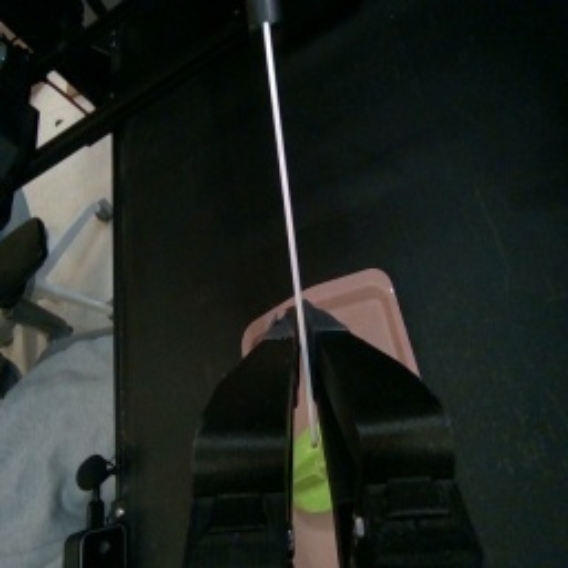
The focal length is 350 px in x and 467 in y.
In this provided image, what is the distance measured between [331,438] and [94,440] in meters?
0.391

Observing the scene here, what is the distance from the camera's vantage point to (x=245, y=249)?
0.395 metres

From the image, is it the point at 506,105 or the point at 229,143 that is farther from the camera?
the point at 229,143

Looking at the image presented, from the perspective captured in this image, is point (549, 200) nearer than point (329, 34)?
Yes

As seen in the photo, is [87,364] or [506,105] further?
[87,364]

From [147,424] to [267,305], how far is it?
16.2 cm

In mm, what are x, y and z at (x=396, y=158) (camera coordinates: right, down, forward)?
(117, -98, 361)

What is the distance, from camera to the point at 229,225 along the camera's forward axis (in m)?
0.415

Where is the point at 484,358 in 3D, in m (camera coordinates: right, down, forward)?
(0.162, 0.044, 0.278)

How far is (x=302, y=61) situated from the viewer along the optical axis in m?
0.454

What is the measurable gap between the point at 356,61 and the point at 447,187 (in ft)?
0.574

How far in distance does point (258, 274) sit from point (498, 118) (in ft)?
0.867

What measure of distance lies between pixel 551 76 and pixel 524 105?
3.2 centimetres

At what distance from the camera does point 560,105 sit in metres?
0.316

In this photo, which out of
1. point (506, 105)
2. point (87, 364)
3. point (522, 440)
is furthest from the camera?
point (87, 364)

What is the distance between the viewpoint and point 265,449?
7.1 cm

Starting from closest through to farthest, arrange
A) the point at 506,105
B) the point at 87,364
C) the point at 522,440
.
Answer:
the point at 522,440
the point at 506,105
the point at 87,364

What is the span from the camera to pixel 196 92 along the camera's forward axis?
51.7 cm

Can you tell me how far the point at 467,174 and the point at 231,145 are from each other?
0.914 ft

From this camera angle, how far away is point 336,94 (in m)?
0.416

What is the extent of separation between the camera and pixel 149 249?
1.482 feet

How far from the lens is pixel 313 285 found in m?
0.351

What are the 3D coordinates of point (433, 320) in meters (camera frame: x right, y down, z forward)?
(0.130, 0.023, 0.300)
